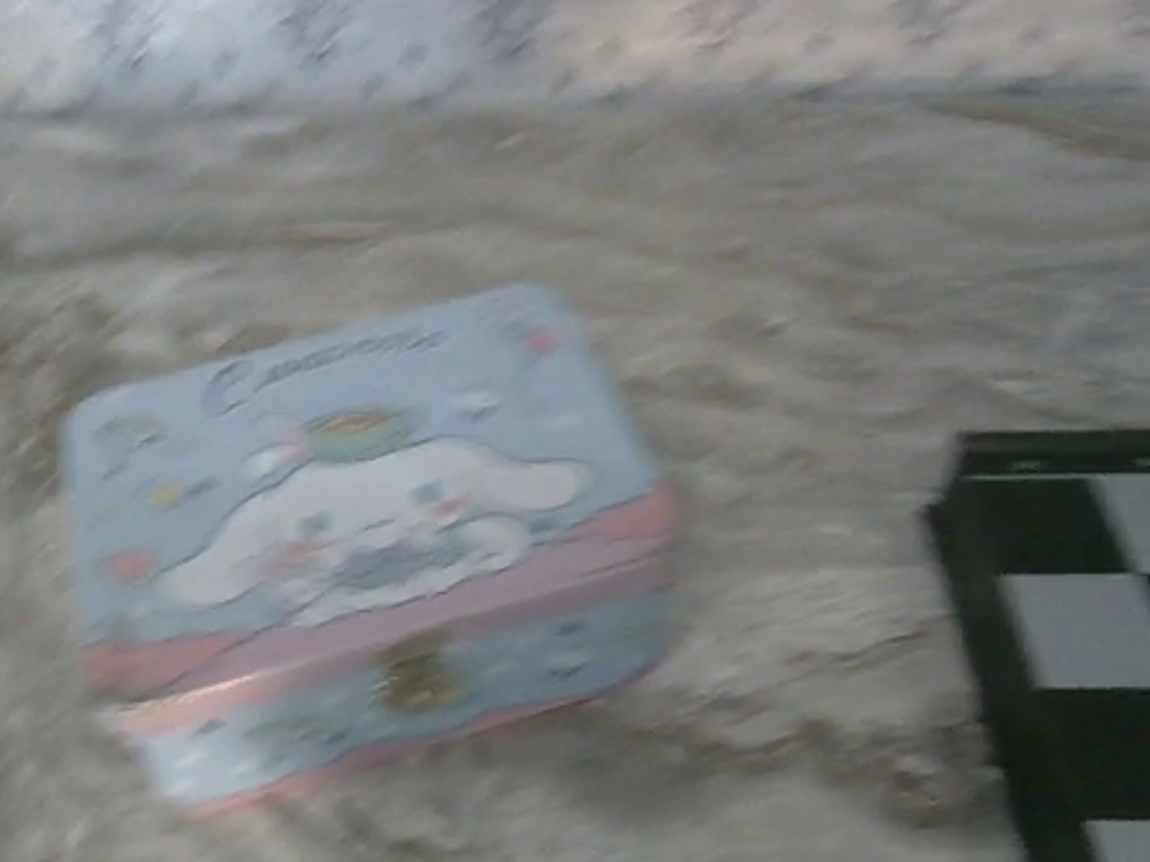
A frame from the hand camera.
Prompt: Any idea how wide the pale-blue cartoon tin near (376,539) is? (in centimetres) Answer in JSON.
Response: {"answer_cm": 17.1}

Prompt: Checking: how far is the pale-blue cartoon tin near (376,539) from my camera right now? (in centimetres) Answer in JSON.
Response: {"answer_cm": 29.4}

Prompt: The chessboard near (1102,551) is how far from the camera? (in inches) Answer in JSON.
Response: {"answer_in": 12.3}

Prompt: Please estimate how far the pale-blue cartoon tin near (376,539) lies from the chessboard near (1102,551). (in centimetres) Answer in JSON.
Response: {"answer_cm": 22.6}

